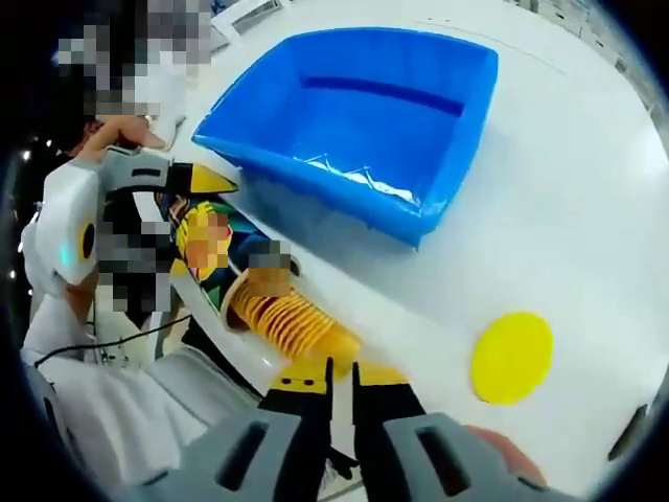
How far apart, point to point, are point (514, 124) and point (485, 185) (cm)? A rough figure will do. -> 9
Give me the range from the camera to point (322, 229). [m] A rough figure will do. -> 0.18
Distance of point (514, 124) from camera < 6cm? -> nope
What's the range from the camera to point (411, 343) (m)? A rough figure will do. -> 0.14
